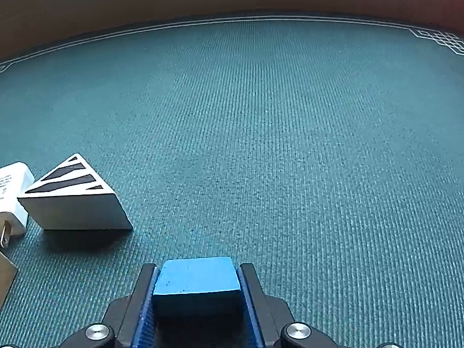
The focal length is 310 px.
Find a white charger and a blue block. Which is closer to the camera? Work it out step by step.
White charger: pixel (0, 214), depth ≈ 14.8 cm
Blue block: pixel (192, 286), depth ≈ 10.5 cm
Compare the depths: 10.5 < 14.8
Closer: blue block
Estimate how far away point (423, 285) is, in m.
0.109
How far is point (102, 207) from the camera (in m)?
0.142
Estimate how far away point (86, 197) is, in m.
0.136
